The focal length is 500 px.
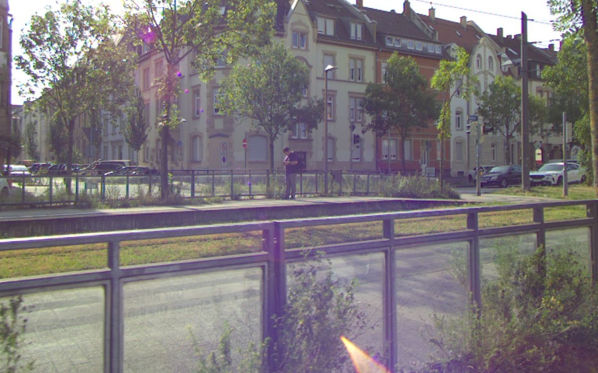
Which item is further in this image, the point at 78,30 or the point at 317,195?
the point at 78,30

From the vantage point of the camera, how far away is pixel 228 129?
3906cm

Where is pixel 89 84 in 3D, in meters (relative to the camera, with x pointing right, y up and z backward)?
(-9.30, 4.32, -21.21)

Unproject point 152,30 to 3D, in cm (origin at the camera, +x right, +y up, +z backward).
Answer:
(-437, 446, -1437)

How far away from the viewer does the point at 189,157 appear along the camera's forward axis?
4151cm

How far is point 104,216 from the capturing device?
10.9 meters

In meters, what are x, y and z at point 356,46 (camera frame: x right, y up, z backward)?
(5.26, 12.48, -47.19)

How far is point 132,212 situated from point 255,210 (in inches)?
134

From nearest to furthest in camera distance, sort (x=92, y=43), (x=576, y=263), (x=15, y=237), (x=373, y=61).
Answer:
(x=576, y=263) < (x=15, y=237) < (x=92, y=43) < (x=373, y=61)

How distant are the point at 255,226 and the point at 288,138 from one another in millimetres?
31418

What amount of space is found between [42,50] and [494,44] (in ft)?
187

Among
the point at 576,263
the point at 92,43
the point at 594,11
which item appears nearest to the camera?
the point at 576,263

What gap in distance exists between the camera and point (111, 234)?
31.7 ft

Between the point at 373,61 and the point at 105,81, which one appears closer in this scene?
the point at 105,81

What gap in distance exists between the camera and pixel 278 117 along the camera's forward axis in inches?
1211

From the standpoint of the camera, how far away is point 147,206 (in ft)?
39.8

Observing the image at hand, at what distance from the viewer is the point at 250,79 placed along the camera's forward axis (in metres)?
28.3

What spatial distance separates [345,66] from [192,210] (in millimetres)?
36727

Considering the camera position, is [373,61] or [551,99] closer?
[373,61]

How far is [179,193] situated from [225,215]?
2.40 metres

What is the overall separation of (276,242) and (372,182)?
444 inches

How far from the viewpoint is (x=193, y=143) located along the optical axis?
137 feet

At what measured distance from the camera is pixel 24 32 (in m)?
21.5
